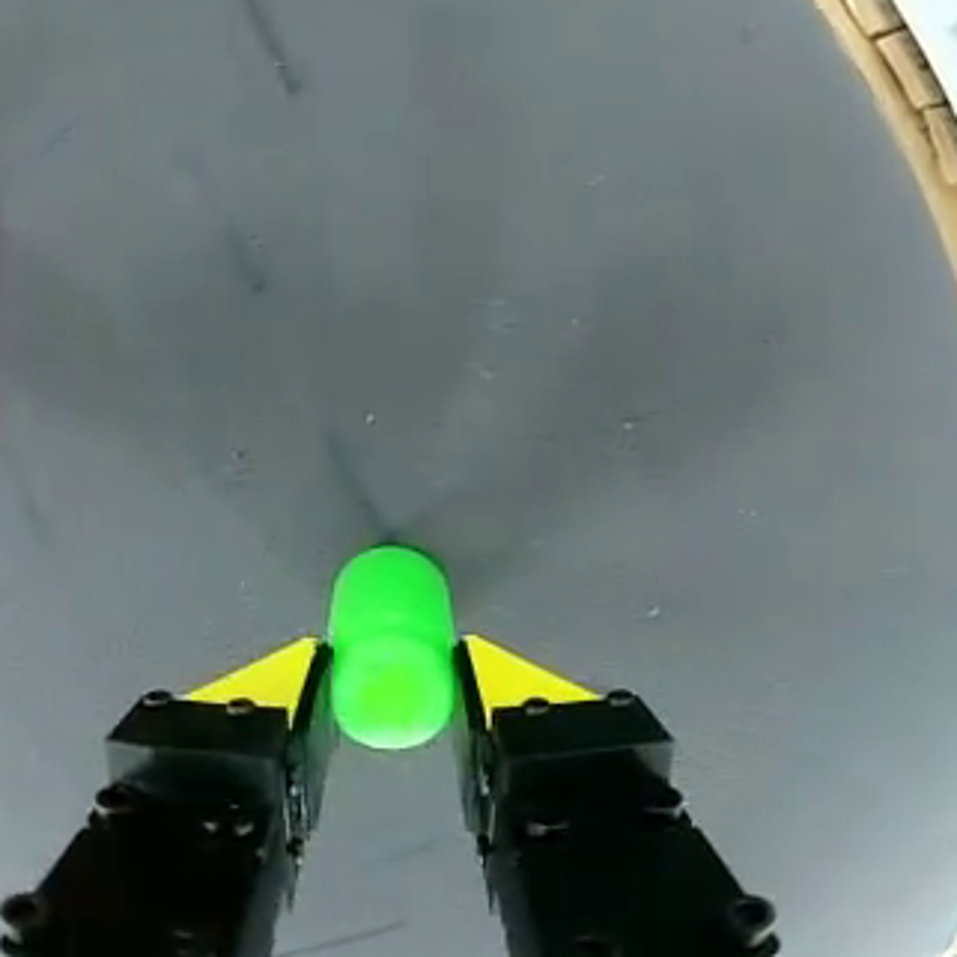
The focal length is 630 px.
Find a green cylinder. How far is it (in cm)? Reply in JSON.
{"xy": [389, 618], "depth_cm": 10.3}
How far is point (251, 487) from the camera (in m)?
0.150
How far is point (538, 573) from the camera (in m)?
0.155
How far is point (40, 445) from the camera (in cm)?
14.7
